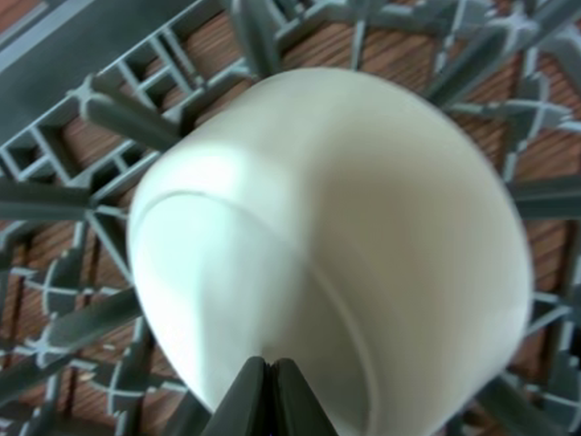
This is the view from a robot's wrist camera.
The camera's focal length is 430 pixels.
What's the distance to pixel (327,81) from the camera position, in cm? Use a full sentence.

In camera coordinates, pixel (327,81) has a depth of 11.0 centimeters.

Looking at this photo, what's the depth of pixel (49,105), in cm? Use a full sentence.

The depth of pixel (49,105) is 19.1 centimeters.

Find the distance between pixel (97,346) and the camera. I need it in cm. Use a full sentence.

Measured from the camera, pixel (97,346) is 19.8 centimeters away.

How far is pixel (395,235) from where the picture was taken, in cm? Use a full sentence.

The camera sees pixel (395,235) at a depth of 9.1 centimeters.

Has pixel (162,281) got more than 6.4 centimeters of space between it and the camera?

Yes.

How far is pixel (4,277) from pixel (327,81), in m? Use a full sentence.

As the crow flies, pixel (4,277) to pixel (327,81) is 0.173 meters.

